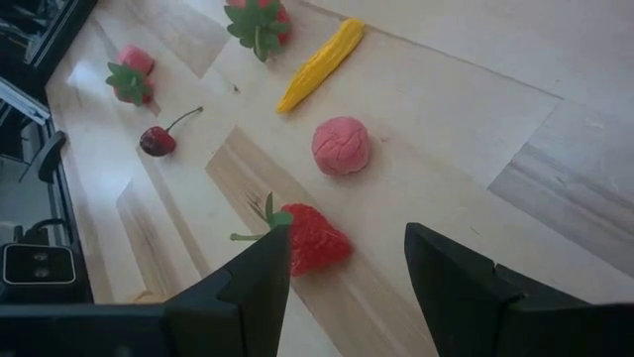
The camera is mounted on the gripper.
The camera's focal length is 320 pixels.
Question: Hey, how wide's the pink ball at x=341, y=146 (mm)?
Answer: roughly 28 mm

Question: From this vantage point, how far off is the pink ball at x=341, y=146 (mm)?
Answer: roughly 144 mm

Question: What's the camera's distance to the cherry at x=158, y=141 (mm)?
Answer: roughly 242 mm

